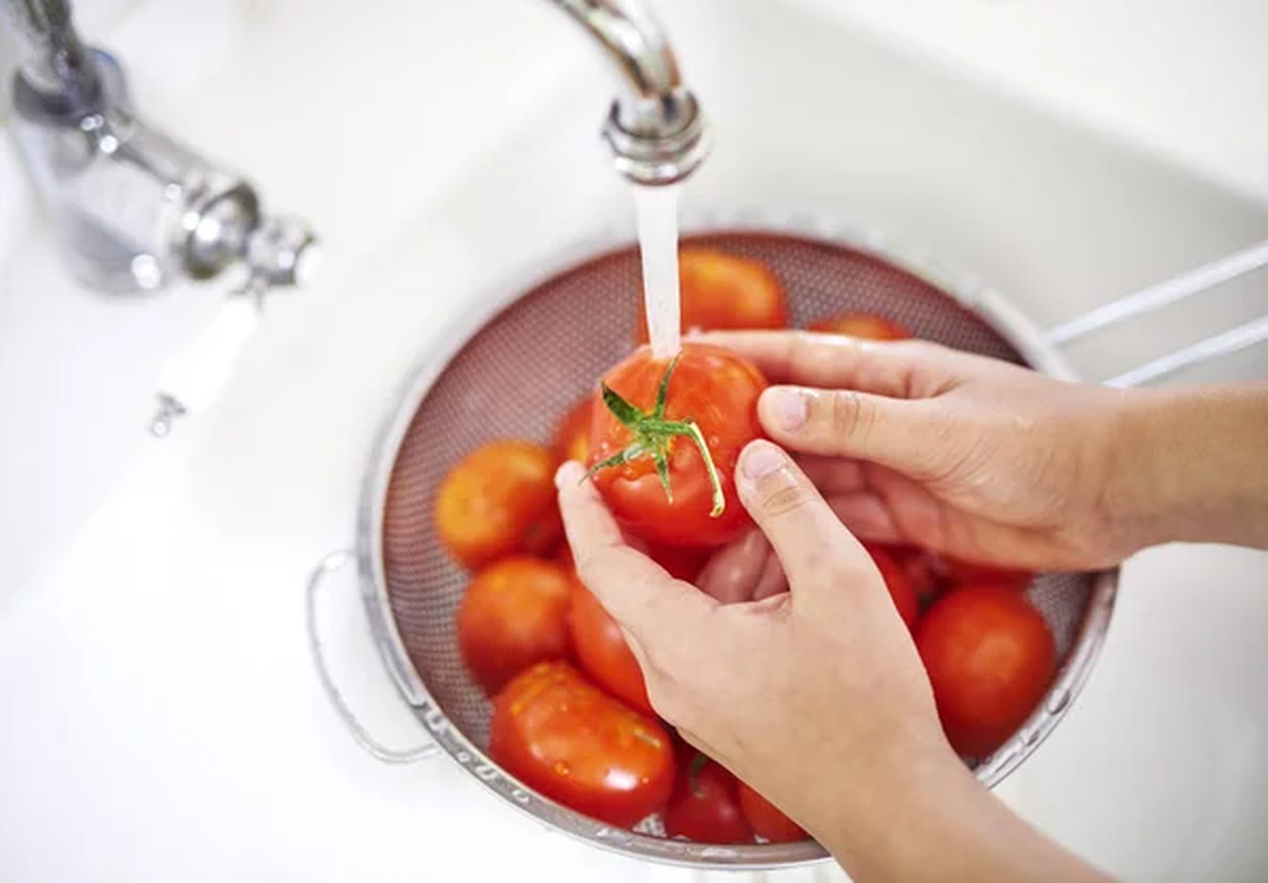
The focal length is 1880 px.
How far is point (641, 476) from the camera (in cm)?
59.6
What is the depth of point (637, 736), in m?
0.626
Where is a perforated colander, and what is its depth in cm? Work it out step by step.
Position in the image: (565, 368)
Opposite edges: (318, 577), (1059, 362)
Span in the image = sqrt((1059 - 318)**2 + (577 - 362)**2) = 772 px
True span ~ 29.1 cm
Depth = focal length * true span / span in the image = 1880 * 29.1 / 772 = 70.9 cm
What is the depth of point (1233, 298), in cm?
72.9
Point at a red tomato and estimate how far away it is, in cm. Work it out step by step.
Position in the image: (690, 478)
Opposite edges: (662, 543), (692, 343)
Span in the image = sqrt((692 - 662)**2 + (543 - 343)**2) = 202 px
True span ~ 6.5 cm
Depth = focal length * true span / span in the image = 1880 * 6.5 / 202 = 60.5 cm
